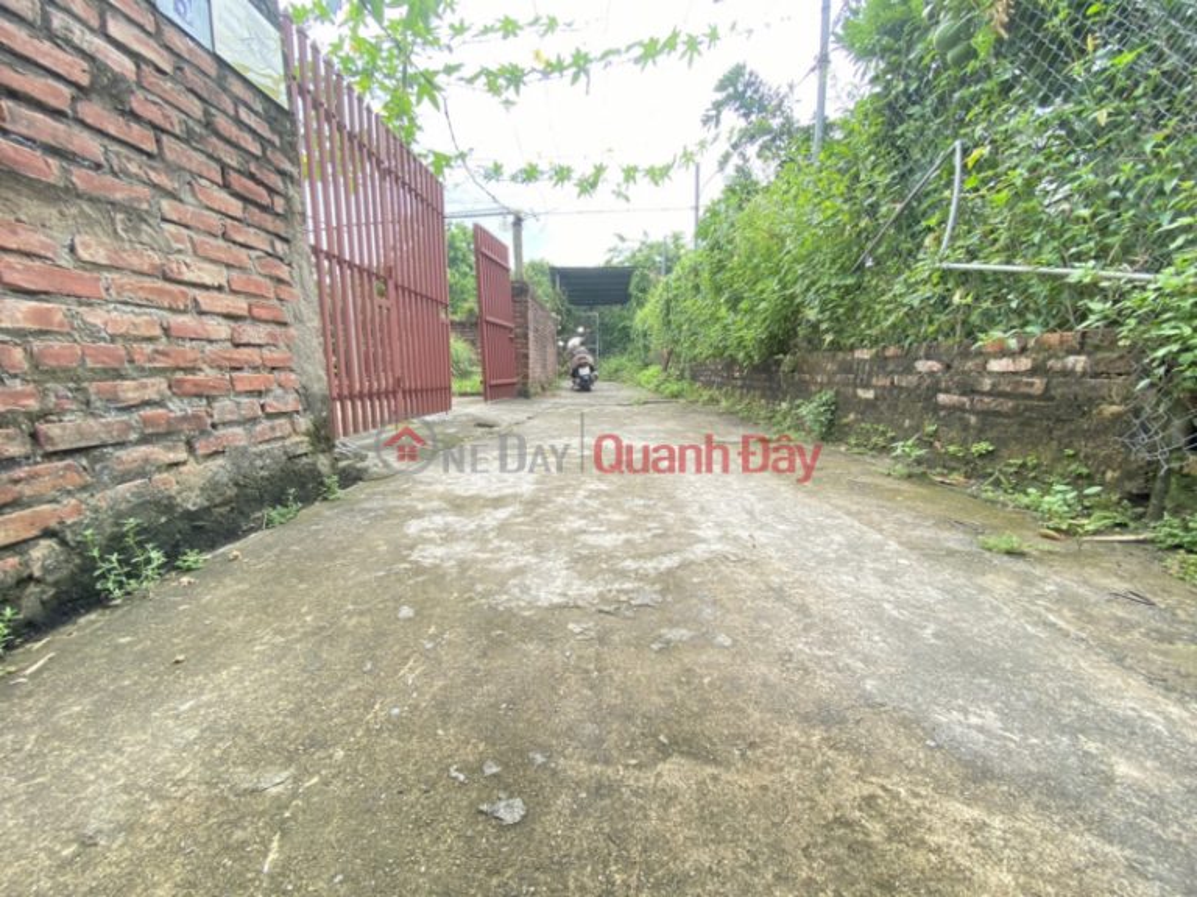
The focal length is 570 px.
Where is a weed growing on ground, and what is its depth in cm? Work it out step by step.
Position in the image: (125, 562)
Opposite edges: (92, 570), (165, 556)
Span in pixels = sqrt((165 - 92)^2 + (570 - 556)^2) = 74 px
Real span ≈ 14.5 cm
Depth = focal length * real span / span in pixels = 570 * 14.5 / 74 = 111.7 cm
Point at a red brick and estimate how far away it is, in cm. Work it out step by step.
Position in the image: (84, 434)
Opposite edges: (38, 439), (133, 429)
Span in pixels = sqrt((133 - 38)^2 + (439 - 429)^2) = 96 px
Real span ≈ 17.7 cm
Depth = focal length * real span / span in pixels = 570 * 17.7 / 96 = 105.1 cm
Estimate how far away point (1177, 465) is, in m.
1.274
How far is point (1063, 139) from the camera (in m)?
1.601
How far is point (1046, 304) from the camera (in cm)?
156.8
